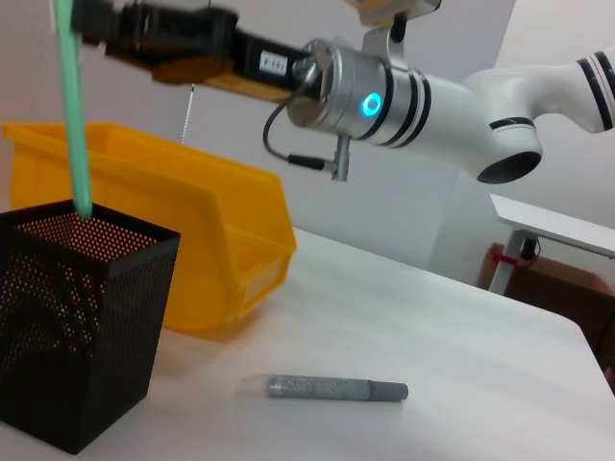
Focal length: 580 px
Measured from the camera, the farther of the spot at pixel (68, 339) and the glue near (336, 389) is the glue near (336, 389).
